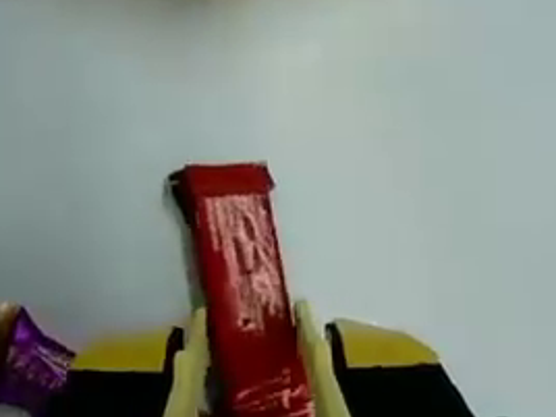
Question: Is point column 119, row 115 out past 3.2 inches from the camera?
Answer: yes

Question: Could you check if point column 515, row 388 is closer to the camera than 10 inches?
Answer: yes

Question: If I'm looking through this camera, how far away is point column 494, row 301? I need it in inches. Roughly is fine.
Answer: approximately 7 inches

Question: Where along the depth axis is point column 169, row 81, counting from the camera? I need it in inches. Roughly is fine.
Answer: approximately 7 inches

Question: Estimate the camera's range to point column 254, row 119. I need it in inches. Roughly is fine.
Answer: approximately 7 inches

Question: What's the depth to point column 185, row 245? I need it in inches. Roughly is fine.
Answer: approximately 6 inches

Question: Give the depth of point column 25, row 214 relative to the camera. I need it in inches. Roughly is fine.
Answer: approximately 6 inches

